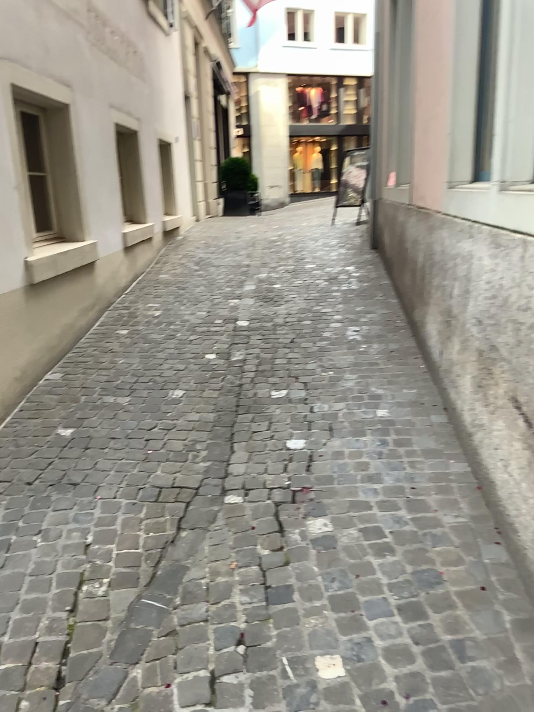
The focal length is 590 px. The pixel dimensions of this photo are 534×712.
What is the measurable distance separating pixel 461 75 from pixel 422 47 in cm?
69

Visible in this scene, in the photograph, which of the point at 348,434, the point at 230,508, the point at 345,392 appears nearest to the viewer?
the point at 230,508

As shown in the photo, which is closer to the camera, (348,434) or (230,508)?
(230,508)

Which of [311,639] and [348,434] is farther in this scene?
[348,434]

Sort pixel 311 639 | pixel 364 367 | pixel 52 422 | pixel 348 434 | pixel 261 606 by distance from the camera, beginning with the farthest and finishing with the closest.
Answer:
pixel 364 367
pixel 52 422
pixel 348 434
pixel 261 606
pixel 311 639

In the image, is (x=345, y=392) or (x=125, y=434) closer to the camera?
(x=125, y=434)

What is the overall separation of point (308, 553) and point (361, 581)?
25 centimetres

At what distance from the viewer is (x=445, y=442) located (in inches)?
116

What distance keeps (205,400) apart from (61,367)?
122 centimetres

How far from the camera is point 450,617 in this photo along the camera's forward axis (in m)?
1.89

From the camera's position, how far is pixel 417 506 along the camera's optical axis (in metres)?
2.46

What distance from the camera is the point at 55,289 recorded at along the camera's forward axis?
428 centimetres

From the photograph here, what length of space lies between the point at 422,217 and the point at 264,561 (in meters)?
2.61

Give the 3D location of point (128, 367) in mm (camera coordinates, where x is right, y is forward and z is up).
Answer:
(-967, 4148, -133)

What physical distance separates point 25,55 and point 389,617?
415 cm

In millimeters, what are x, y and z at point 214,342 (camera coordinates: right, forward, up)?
(-401, 4594, 47)

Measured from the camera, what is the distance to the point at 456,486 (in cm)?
257

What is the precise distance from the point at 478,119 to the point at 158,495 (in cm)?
258

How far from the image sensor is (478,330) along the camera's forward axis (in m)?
2.46

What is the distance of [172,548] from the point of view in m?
2.36

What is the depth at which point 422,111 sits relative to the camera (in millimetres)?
3955

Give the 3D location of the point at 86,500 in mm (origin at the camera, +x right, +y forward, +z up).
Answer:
(-802, 2643, -681)

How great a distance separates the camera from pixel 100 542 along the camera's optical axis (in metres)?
2.37
